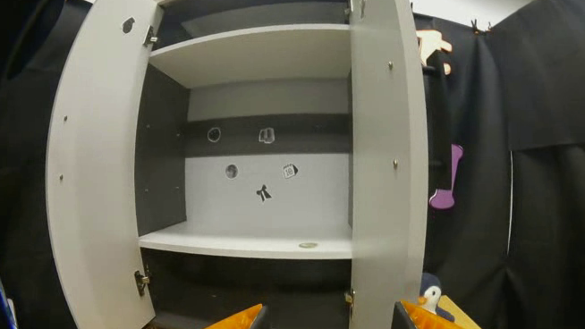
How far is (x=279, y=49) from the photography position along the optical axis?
0.55 meters

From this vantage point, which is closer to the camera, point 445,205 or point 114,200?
point 114,200

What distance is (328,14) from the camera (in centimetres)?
57.2

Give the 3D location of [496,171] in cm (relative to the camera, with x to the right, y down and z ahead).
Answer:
(81.5, -1.7, 86.0)

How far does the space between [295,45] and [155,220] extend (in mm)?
572

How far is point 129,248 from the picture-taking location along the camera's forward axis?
47.7 centimetres

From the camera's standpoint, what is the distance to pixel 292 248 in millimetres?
470

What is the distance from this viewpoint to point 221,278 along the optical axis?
2.309 feet

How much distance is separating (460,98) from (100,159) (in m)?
1.19

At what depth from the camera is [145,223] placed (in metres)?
0.57

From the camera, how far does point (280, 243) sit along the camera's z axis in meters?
0.52

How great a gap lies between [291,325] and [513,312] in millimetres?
1012

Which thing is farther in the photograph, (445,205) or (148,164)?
(445,205)

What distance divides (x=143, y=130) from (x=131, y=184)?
0.490 feet

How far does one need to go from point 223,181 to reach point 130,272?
0.41 m

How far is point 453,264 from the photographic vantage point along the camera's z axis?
883 millimetres

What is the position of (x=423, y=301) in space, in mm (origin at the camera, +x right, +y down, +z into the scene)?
(257, 298, 421)

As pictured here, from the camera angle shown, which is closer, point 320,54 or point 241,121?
point 320,54

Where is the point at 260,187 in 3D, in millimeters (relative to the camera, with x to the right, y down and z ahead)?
(-89, 71, 760)

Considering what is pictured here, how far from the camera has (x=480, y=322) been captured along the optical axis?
2.652 ft

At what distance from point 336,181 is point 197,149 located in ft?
1.42
